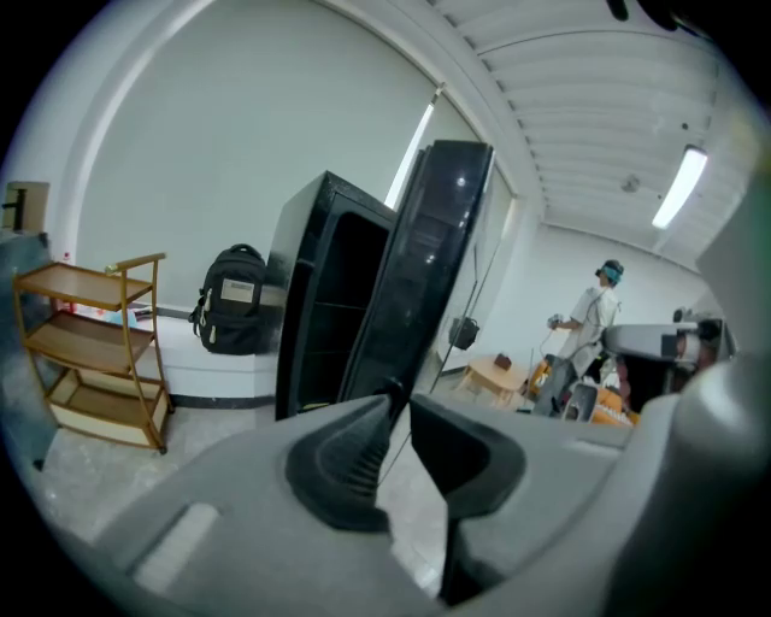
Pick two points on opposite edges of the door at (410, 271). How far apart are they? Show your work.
Actual size ≈ 4.4 cm
Opposite edges: (382, 262), (453, 286)
Apparent size = √((453 - 382)² + (286 - 262)²) = 75 px
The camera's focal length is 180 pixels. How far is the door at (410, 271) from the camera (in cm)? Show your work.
Distance = focal length × actual size / apparent size = 180 × 4.4 / 75 = 10.6 cm
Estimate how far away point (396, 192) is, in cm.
113.3
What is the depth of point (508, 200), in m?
2.130
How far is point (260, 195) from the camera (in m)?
0.708
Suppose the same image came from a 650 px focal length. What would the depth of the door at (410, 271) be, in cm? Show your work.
Distance = focal length × actual size / apparent size = 650 × 4.4 / 75 = 38.1 cm
